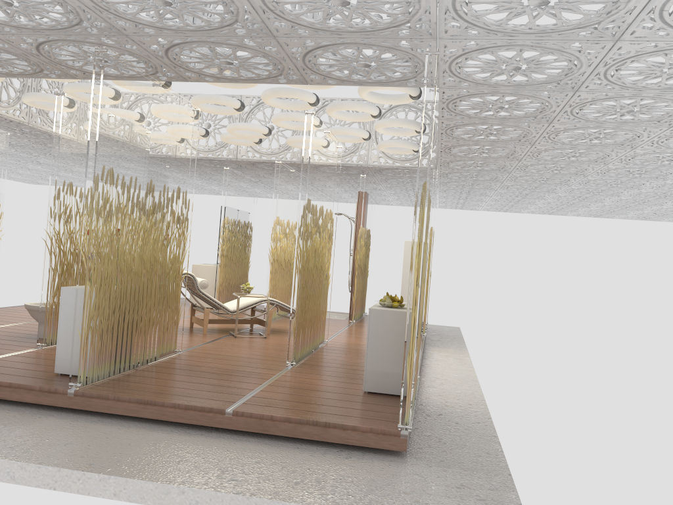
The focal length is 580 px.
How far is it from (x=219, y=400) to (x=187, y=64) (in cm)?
303

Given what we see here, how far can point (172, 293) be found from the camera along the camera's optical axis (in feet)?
19.2

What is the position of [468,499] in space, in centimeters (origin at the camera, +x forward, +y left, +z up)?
(330, -75, -140)

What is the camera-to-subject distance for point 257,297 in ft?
25.1

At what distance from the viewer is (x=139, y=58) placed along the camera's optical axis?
5.24m

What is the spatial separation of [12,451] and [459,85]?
4.49 metres

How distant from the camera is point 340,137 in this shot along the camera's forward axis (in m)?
9.37

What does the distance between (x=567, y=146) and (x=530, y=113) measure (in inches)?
70.2

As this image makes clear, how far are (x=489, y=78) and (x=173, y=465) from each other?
156 inches

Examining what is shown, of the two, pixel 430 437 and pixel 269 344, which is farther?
pixel 269 344

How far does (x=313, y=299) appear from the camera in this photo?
21.5 feet

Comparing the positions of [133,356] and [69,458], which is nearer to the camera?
[69,458]

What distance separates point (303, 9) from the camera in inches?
156

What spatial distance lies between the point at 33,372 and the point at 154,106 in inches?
98.5

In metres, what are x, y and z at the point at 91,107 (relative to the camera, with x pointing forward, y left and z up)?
(4.43, 1.87, 1.10)

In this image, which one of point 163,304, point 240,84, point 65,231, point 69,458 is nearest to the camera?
point 69,458

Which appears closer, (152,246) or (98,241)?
(98,241)

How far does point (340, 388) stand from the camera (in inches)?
200

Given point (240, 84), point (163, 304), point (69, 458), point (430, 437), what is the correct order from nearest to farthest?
point (69, 458), point (430, 437), point (163, 304), point (240, 84)

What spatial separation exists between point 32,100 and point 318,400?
6.34m

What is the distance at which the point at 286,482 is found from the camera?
11.0 ft

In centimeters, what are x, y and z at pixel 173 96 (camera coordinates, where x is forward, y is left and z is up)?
(556, 156, 149)

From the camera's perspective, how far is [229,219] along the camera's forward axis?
10.8 m
